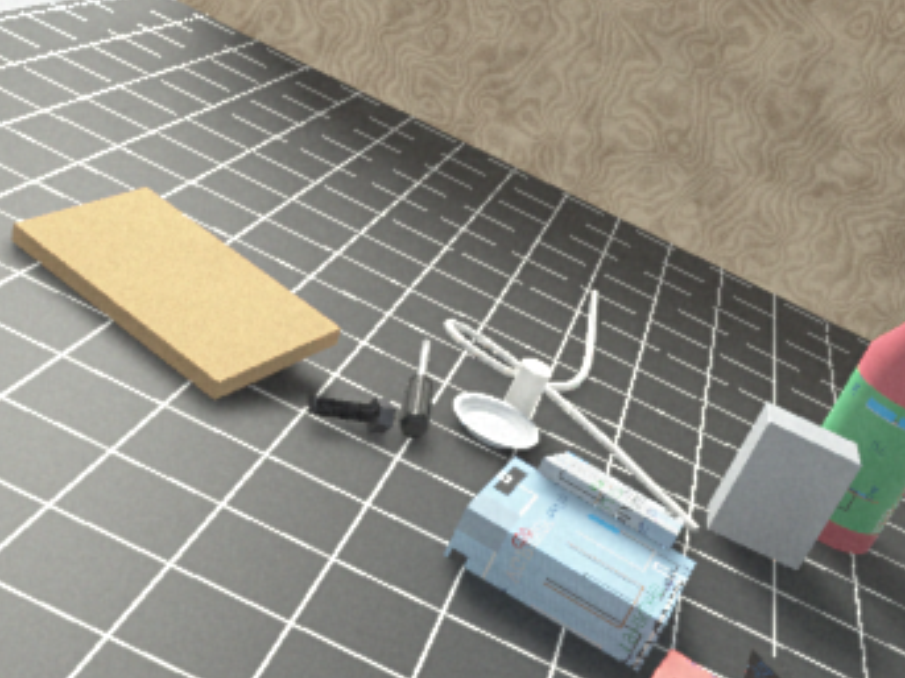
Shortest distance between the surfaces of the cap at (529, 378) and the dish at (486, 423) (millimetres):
5
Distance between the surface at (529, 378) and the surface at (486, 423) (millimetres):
37
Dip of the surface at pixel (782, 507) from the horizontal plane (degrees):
90
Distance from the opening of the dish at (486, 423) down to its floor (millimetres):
6
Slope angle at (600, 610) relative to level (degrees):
90
